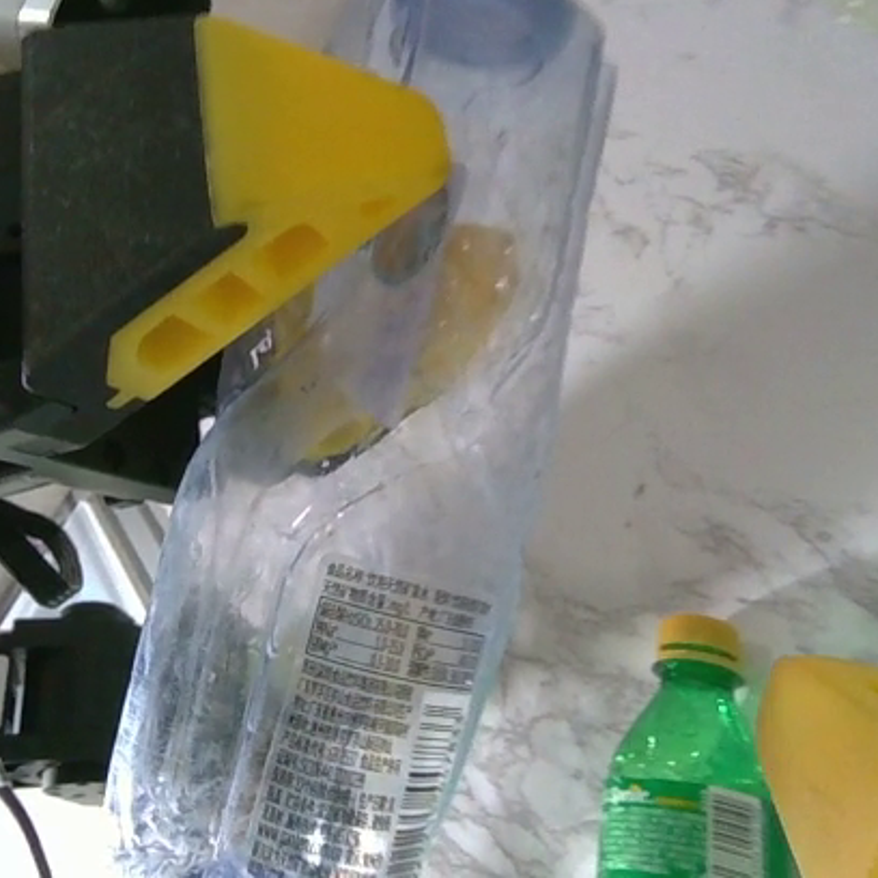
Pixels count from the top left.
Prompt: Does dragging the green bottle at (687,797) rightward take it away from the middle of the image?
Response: yes

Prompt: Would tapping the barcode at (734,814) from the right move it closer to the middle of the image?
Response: yes

